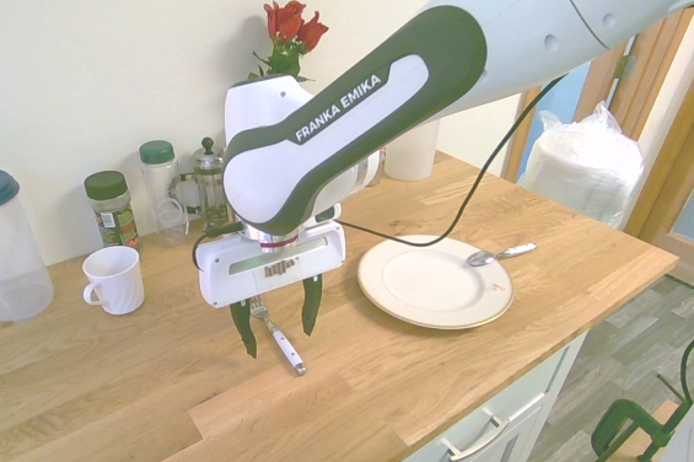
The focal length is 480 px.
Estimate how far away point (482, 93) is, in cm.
33.4
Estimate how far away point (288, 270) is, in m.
0.62
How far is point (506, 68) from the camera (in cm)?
32.0
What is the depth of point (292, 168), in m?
0.40
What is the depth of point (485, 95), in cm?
33.8
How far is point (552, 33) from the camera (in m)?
0.31
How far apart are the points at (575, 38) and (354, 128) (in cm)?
15.1
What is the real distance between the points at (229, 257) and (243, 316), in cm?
9.2
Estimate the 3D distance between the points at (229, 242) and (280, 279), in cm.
8.7
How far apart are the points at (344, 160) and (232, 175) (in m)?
0.11
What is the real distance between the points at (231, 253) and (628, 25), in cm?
41.4
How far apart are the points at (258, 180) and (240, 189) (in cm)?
2.3
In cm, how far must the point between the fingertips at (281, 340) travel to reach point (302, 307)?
5.6
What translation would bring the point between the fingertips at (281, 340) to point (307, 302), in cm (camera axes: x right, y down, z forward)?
3.6, -5.5, -1.6
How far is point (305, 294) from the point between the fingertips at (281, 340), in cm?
7.7
